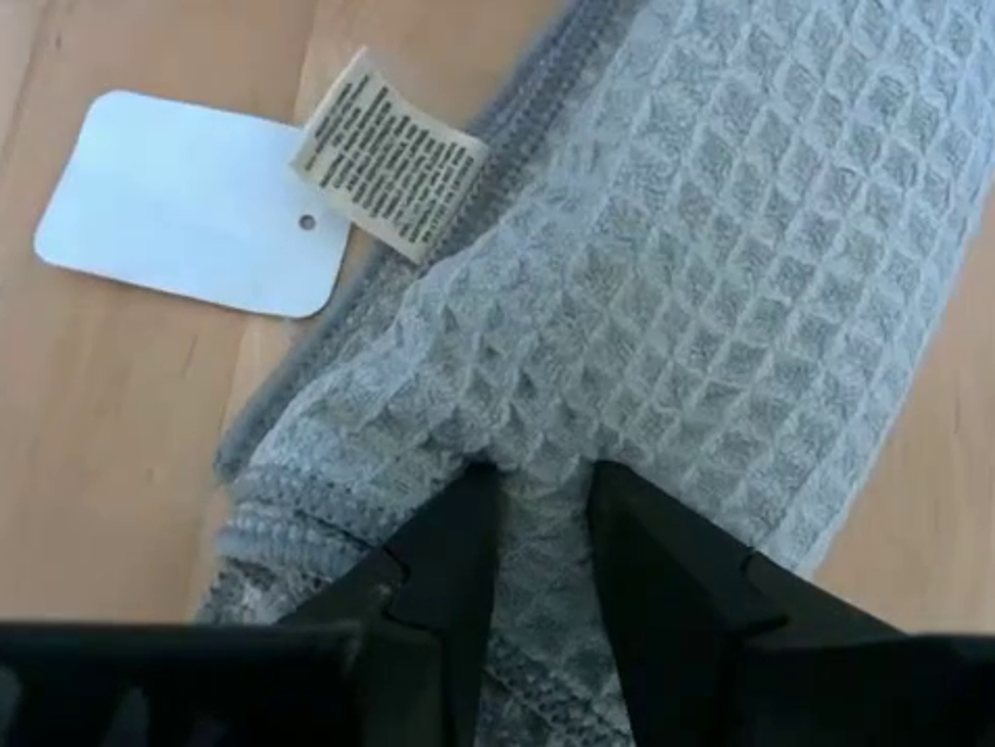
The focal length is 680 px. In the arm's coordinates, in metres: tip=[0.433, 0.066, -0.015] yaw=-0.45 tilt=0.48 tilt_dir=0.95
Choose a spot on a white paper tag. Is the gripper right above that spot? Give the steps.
White paper tag: at (188, 203)
Spot straight below the gripper: (548, 496)
Gap right in the image: about -0.054 m
Gap up in the image: about 0.042 m
Image right, in the arm's axes = (cos(yaw), sin(yaw)) = (cos(-0.45), sin(-0.45)) = (0.900, -0.435)
Image up, in the arm's axes = (-sin(yaw), cos(yaw)) = (0.435, 0.900)
Move = gap right * image right + gap up * image up = -0.054 * (0.900, -0.435) + 0.042 * (0.435, 0.900) = (-0.030, 0.061) m
Target = tip + move = (0.433, 0.066) + (-0.030, 0.061) = (0.403, 0.127) m
Distance to move = sqrt((-0.030)^2 + 0.061^2) = 0.068 m
Lined up (within 0.02 m)? 0.068 >= 0.02, so no
